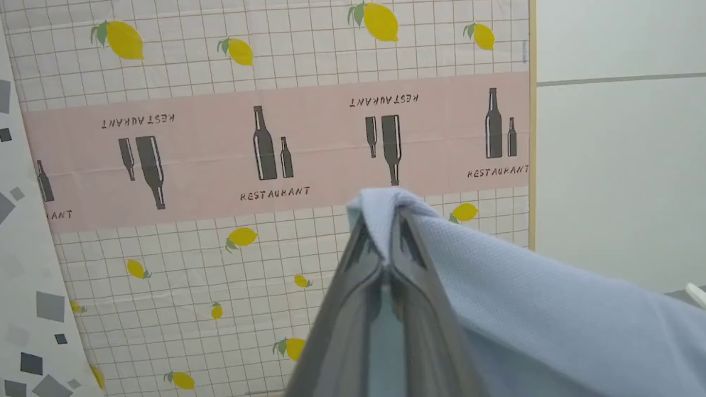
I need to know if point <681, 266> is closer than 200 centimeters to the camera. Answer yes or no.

yes

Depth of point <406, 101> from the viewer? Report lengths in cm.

85.1 centimeters

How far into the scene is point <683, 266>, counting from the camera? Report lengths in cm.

115.6 centimeters

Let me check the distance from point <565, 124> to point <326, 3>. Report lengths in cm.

73.9 centimeters

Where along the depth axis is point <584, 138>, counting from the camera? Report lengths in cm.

97.9 centimeters

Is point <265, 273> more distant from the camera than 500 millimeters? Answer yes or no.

yes

